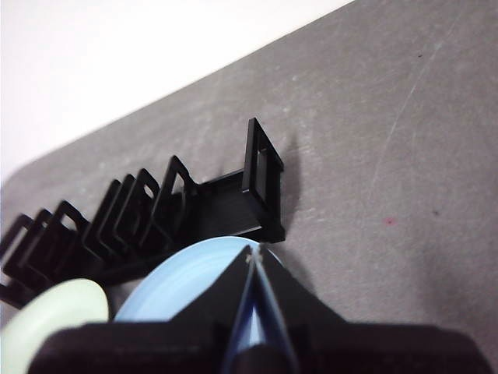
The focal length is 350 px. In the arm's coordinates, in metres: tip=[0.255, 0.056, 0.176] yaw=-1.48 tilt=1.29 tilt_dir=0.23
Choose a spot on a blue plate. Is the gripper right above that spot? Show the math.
Blue plate: at (191, 276)
Going straight down, the gripper lands: below the picture
Gap right in the picture ≈ -0.151 m
Gap up in the picture ≈ 0.145 m
Picture right, in the arm's axes = (cos(yaw), sin(yaw)) = (cos(-1.48), sin(-1.48)) = (0.091, -0.996)
Picture up, in the arm's axes = (-sin(yaw), cos(yaw)) = (0.996, 0.091)
Move = gap right × picture right + gap up × picture up = -0.151 × (0.091, -0.996) + 0.145 × (0.996, 0.091) = (0.131, 0.164) m
Goal = tip + move = (0.255, 0.056) + (0.131, 0.164) = (0.386, 0.220) m
Distance to move = √(0.131² + 0.164²) = 0.210 m
Lined up (within 0.02 m)? 0.210 ≥ 0.02, so no
